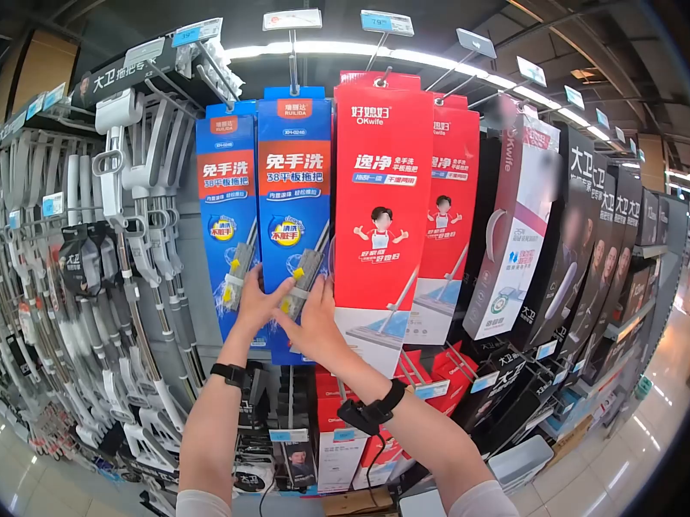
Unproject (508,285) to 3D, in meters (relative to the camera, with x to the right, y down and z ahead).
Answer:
(0.359, 0.061, 0.497)

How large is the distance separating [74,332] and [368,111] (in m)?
0.900

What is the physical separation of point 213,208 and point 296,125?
0.253m

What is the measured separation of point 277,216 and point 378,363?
63.8 centimetres

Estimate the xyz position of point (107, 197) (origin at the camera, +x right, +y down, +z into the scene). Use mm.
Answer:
(-478, -122, 365)

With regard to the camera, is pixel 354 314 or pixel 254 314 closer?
pixel 254 314

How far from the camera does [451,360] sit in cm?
70.8

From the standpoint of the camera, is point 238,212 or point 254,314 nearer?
point 254,314

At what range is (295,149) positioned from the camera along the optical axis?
0.415 metres

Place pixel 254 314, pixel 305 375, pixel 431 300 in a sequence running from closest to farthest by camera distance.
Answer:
pixel 254 314 → pixel 431 300 → pixel 305 375

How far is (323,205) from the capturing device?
0.459 metres

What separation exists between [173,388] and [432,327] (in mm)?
936

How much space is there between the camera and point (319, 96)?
44.5 cm

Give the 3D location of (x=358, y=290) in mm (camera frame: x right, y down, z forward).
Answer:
(24, 55, 461)

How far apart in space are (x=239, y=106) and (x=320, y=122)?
243 mm

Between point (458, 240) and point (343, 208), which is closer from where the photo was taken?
point (343, 208)

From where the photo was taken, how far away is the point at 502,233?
1.478 ft

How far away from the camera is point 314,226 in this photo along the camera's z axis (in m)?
0.470

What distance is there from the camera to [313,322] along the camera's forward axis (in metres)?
0.380

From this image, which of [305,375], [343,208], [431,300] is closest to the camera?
[343,208]

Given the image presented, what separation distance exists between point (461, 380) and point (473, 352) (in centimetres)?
12.6

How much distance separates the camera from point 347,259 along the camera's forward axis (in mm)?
435

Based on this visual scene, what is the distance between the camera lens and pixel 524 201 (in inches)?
16.00
